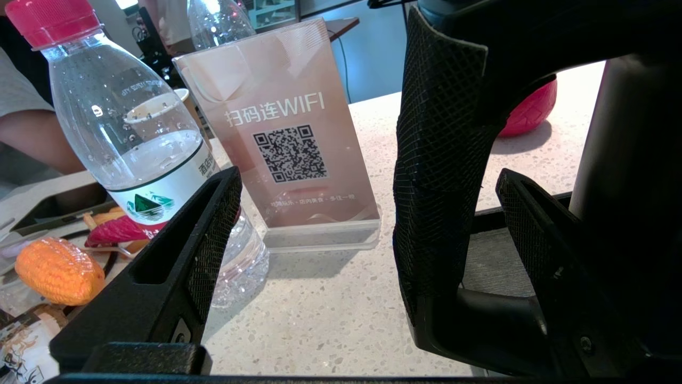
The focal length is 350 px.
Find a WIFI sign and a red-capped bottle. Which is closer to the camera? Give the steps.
WIFI sign: pixel (283, 133), depth ≈ 23.8 cm
Red-capped bottle: pixel (133, 133), depth ≈ 18.0 cm
Comparison: 18.0 < 23.8
Closer: red-capped bottle
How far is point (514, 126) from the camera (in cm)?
30.8
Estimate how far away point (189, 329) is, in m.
0.081
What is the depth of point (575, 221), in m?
0.092
